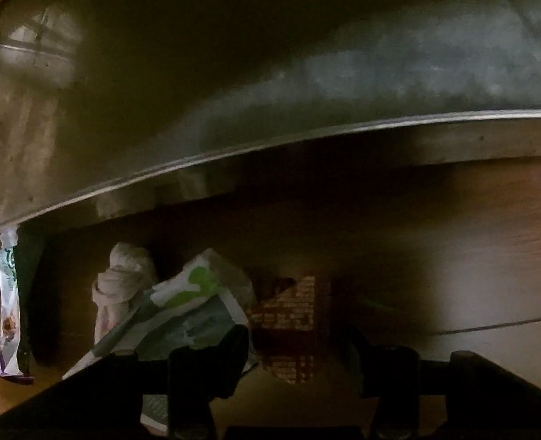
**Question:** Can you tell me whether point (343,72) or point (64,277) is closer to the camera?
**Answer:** Looks like point (343,72).

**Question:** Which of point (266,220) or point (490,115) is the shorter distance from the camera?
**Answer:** It looks like point (490,115) is nearer.

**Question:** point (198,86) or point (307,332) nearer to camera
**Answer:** Point (198,86) is closer.

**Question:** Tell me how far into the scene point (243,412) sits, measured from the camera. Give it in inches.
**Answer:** About 7.4 inches.

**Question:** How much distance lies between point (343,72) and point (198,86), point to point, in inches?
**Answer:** About 1.6 inches.

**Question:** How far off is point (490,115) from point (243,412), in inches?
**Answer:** 7.9 inches

